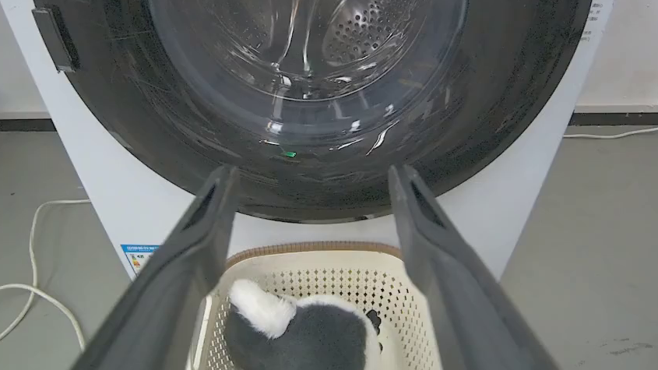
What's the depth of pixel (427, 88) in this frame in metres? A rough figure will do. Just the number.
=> 0.41
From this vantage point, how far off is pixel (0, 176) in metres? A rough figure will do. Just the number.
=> 0.95
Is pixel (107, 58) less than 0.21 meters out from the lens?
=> no
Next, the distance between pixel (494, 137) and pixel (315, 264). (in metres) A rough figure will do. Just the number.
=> 0.31
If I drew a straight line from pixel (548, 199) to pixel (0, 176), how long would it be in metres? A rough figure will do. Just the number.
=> 1.35
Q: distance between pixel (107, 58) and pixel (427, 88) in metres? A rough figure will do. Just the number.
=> 0.33
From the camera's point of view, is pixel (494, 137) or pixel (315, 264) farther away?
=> pixel (315, 264)
